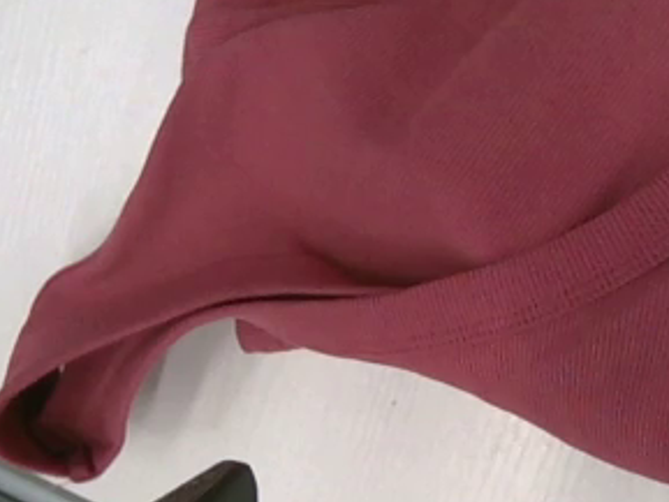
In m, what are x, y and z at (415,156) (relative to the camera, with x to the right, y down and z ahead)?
(0.023, -0.026, 0.254)

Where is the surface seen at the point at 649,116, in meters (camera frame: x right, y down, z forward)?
(0.081, -0.035, 0.230)

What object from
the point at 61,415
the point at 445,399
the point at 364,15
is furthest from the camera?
the point at 61,415

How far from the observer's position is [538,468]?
291 mm

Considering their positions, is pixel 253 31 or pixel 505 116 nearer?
pixel 505 116

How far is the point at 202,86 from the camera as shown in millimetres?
299

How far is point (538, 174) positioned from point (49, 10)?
210 millimetres

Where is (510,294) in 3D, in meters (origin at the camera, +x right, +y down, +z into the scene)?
(0.047, 0.012, 0.239)

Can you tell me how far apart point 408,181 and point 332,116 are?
0.105 feet

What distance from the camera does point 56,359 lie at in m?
0.306

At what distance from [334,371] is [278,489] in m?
0.051

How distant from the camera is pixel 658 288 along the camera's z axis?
22.0 cm

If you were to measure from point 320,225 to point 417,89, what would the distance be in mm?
55

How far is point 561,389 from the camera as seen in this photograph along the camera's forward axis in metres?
0.234

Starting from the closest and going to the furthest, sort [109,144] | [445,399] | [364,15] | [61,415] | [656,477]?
[656,477] → [364,15] → [445,399] → [61,415] → [109,144]

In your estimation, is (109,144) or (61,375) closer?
(61,375)

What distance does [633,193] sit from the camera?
0.233 m

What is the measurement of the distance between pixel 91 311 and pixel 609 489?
18.1 centimetres

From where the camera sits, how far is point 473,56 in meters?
0.252

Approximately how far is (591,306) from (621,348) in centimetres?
1.3

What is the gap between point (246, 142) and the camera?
0.296 metres

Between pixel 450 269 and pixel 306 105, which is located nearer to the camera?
pixel 450 269

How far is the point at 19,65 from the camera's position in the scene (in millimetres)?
371
